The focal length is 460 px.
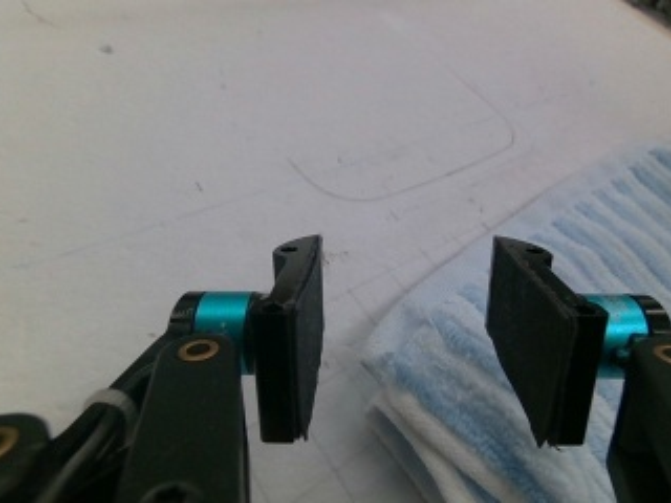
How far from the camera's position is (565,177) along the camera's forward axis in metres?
0.247

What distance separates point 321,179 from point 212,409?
0.510 feet

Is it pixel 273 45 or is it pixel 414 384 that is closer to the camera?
pixel 414 384

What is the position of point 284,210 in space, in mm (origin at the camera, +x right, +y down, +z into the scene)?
(-21, -17, 188)

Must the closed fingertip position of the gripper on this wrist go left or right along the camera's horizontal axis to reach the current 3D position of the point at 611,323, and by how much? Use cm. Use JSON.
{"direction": "right", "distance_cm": 3.0}

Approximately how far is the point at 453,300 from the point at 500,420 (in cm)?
5.5

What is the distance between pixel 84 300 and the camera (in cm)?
14.7

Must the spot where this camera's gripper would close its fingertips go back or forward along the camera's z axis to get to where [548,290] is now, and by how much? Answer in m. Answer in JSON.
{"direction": "back", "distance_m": 0.036}

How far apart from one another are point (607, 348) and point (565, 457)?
0.055 m

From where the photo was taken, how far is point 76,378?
13.3 cm

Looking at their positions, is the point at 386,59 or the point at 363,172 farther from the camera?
the point at 386,59

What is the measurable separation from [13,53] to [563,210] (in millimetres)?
266

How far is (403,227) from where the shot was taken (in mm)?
196

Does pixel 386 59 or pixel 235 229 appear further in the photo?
pixel 386 59

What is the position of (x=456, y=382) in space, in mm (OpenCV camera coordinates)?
(34, 36, 124)

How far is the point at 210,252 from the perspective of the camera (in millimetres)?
168

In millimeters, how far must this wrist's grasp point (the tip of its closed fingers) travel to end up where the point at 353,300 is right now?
57

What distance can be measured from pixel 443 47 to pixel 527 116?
80mm

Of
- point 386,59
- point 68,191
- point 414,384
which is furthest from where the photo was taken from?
point 386,59

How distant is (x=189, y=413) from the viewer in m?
0.057

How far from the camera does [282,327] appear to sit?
7.4cm

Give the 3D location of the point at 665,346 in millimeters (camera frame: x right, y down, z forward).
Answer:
(50, 14, 66)

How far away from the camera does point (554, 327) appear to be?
73mm

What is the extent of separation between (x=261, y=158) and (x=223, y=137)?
2.0 cm

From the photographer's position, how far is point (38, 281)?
14.8 centimetres

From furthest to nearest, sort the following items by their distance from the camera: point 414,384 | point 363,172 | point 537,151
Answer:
point 537,151 > point 363,172 > point 414,384

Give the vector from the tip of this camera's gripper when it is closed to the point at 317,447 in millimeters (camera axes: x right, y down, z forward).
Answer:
(-22, 50, 21)
